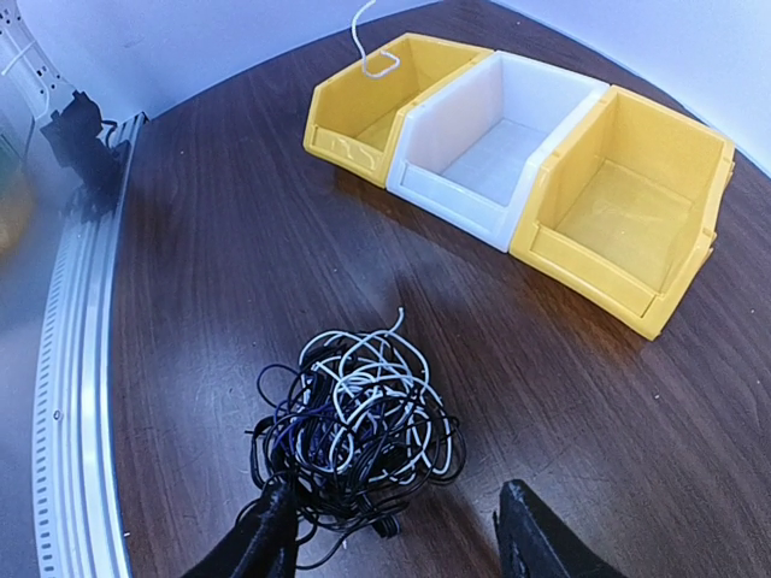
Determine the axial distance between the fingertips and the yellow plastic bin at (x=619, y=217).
24.3 centimeters
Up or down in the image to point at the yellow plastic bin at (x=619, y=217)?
up
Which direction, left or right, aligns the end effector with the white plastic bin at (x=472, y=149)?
right
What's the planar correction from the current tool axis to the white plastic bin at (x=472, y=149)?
right 7.7 centimeters and up 5.6 centimeters
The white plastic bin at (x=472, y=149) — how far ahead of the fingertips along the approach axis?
34.4 centimeters
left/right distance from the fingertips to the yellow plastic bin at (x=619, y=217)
right 19.1 centimeters
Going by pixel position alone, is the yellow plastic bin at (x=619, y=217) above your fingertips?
yes
